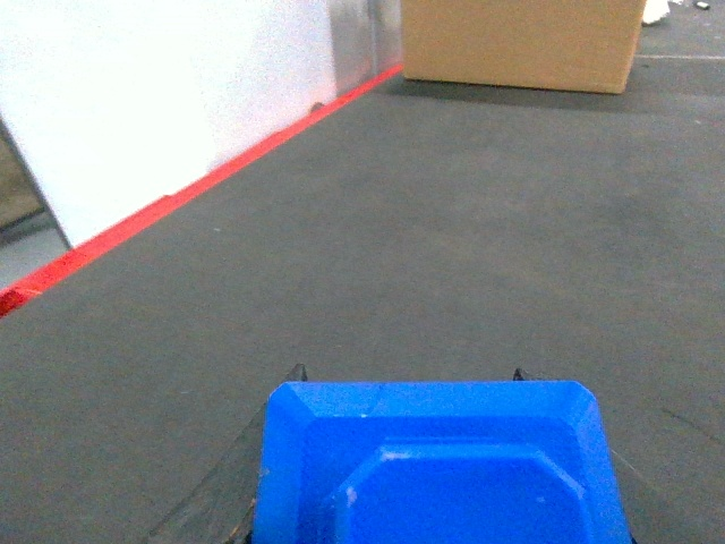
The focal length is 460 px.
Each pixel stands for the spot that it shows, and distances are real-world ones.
**Distance between pixel (196, 159) and pixel (299, 212) please
Tell me briefly.**
It comes to 222 mm.

**Could you estimate how far pixel (299, 212) is from the camera? Tell me briefly.**
Its depth is about 576 mm.

**Which is the more distant of pixel (229, 365) and pixel (127, 52)? Tell me briefly.**
Pixel (127, 52) is deeper.

**Is pixel (631, 391) nearer the camera than pixel (99, 210), or is it the reverse? Tell me briefly.**
Going with pixel (631, 391).

**How far is it from pixel (342, 179) over to pixel (127, 52)? Tell me briefly.**
It's about 301 mm.

**From where this photo was taken, how far away is pixel (196, 159)? Tell me briefly.**
It's roughly 681 mm from the lens.

**What's the spatial distance between pixel (229, 365) and pixel (99, 210)? Tell me briefly.**
It's about 328 mm.

